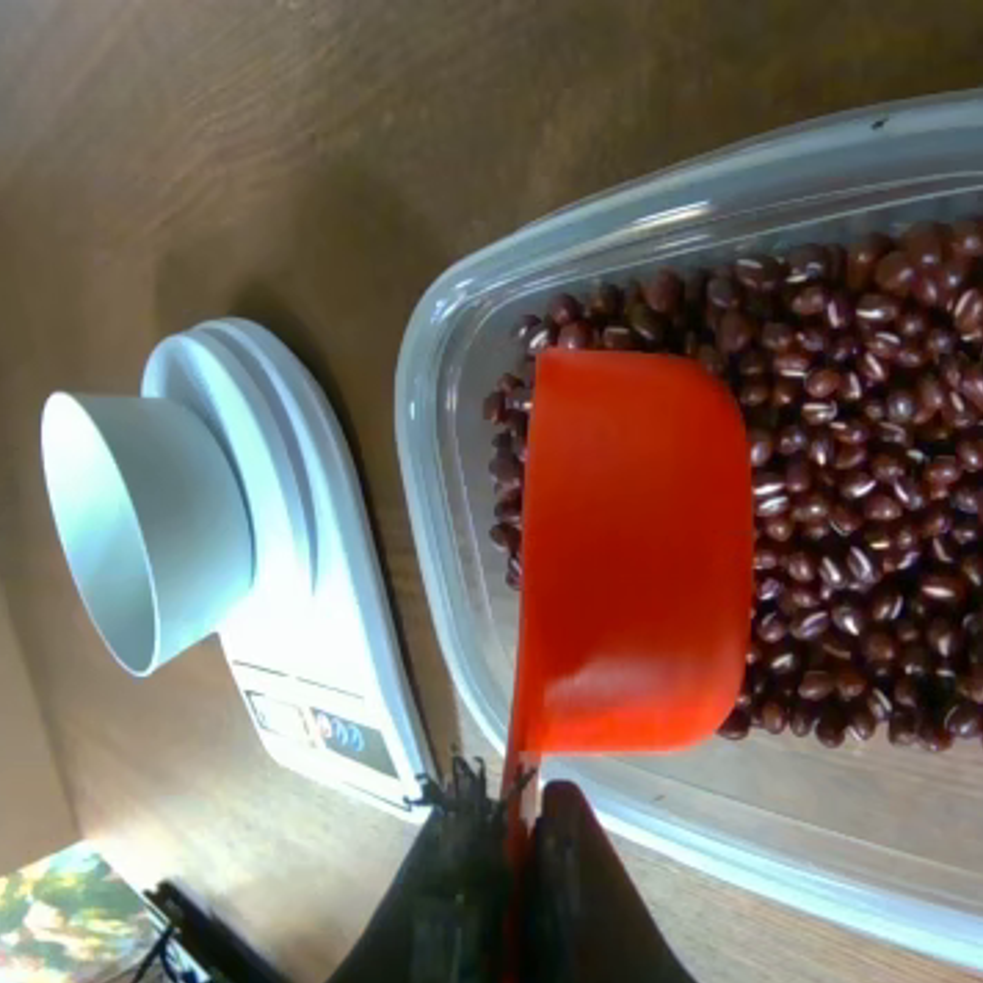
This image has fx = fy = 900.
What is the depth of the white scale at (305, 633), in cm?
39.2
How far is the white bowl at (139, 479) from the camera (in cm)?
34.6
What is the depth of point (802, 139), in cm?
11.7
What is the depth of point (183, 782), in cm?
67.7
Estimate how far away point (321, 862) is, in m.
0.510
